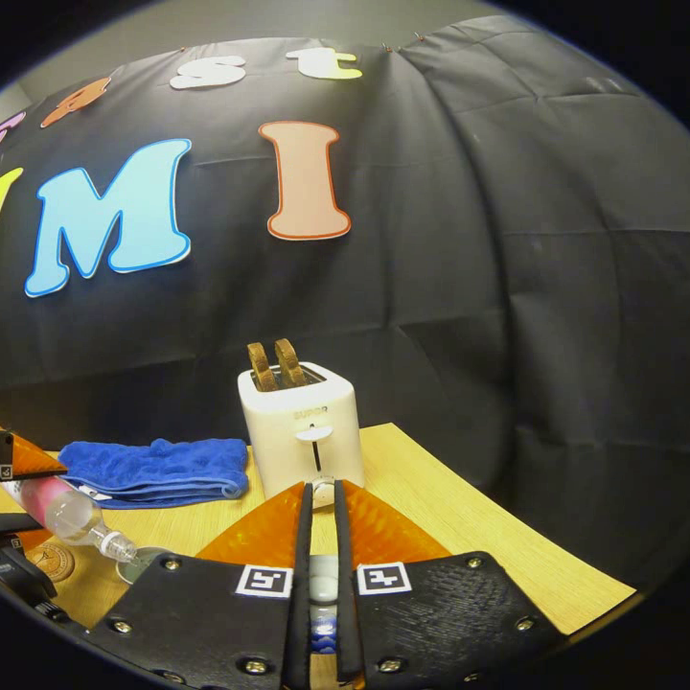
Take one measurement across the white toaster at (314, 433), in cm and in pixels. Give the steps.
Physical size ≈ 11.7 cm
Opposite edges: (251, 443), (359, 427)
Size in pixels = √((359 - 251)² + (443 - 427)²) = 109 px
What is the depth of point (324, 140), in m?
0.493
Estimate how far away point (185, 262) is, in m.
0.449
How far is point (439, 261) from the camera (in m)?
0.510
